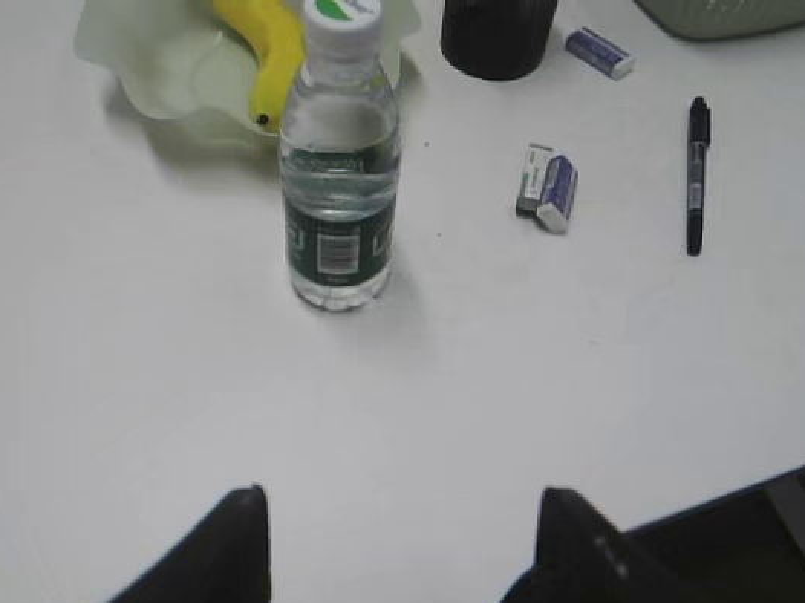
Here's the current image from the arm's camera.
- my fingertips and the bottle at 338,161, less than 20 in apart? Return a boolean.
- True
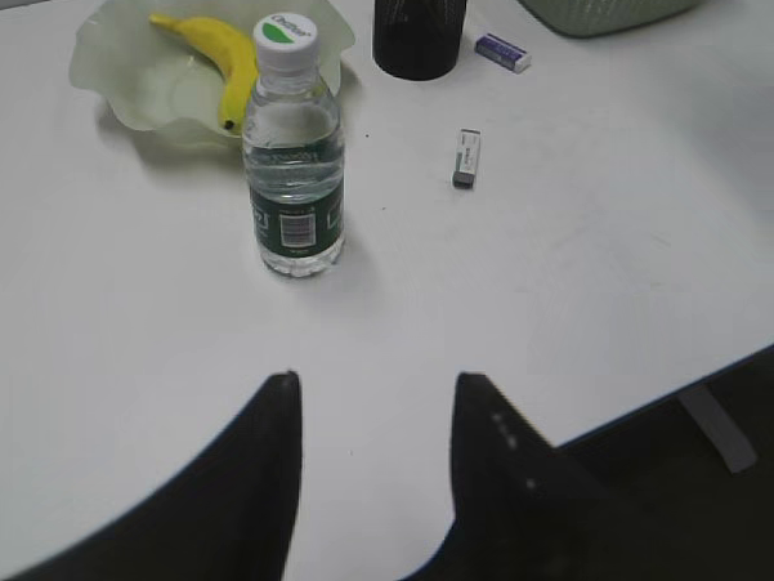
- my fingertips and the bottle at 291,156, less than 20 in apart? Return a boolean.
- True
